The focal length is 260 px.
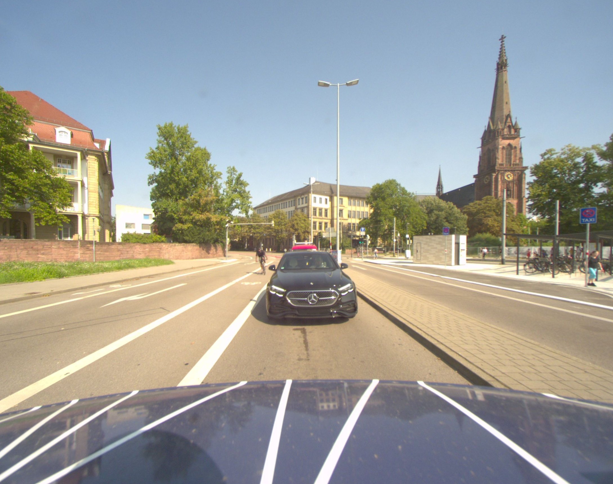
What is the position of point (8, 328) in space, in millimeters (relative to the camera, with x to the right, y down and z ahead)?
(-6775, 1966, 5278)

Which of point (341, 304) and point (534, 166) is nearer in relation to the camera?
point (341, 304)

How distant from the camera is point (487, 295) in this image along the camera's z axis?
948cm

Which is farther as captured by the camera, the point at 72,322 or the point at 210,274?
the point at 210,274

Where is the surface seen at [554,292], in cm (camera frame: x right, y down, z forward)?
(953, 195, 1053)

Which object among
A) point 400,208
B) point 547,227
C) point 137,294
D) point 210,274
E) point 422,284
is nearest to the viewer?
point 137,294

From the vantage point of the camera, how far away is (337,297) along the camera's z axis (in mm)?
5135

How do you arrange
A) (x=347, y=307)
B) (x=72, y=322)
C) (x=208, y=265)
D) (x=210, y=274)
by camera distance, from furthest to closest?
(x=208, y=265), (x=210, y=274), (x=72, y=322), (x=347, y=307)

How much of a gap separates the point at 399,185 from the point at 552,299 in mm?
68414

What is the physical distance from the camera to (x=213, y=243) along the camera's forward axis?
42817 millimetres

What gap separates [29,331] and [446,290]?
1261 cm

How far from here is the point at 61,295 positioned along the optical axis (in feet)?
29.8

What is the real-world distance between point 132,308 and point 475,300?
10.7m

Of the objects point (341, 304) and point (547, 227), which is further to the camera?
point (547, 227)

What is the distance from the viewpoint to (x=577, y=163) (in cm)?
5087

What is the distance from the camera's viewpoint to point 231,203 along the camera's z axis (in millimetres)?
43208

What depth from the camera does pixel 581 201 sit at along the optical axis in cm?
4720

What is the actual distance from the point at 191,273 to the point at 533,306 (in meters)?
17.9

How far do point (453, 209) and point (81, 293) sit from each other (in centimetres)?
7925

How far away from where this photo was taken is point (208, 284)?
39.8 ft

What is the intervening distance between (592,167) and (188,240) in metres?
68.7

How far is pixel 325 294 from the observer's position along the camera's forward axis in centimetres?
495

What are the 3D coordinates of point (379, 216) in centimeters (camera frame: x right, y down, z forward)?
(1926, -689, 7086)
